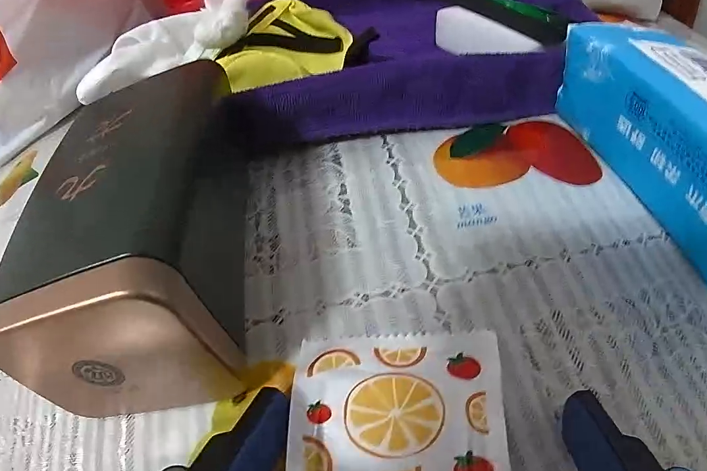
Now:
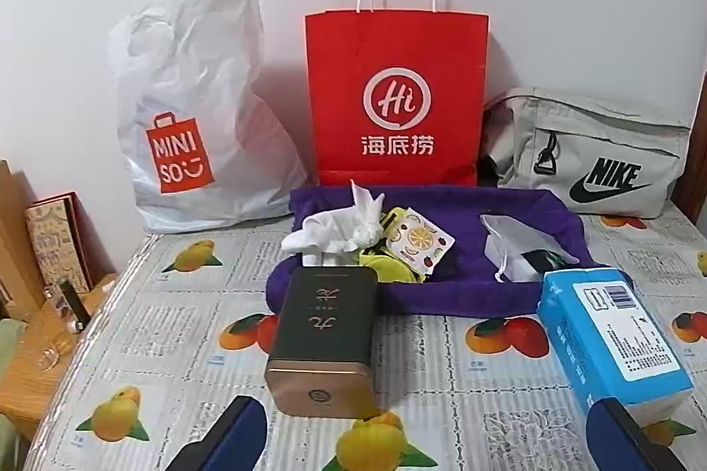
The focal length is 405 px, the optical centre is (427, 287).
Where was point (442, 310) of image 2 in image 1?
[376, 123]
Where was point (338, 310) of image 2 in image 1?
[114, 148]
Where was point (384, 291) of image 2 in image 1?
[249, 106]
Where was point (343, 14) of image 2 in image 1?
out of view
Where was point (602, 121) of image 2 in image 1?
out of view
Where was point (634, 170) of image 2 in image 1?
out of view
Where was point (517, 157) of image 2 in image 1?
out of view
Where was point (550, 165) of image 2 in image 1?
out of view
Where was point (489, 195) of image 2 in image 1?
out of view
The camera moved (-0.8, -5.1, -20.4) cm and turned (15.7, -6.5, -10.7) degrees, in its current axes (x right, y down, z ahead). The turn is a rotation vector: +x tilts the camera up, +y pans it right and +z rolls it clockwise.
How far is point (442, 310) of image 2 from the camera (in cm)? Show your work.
Match in image 1: (376, 123)
Lens distortion: too large to triangulate
Estimated depth ≈ 40.1 cm
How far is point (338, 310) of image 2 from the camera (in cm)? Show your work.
Match in image 1: (114, 148)
Lens distortion: too large to triangulate
Estimated depth ≈ 31.9 cm
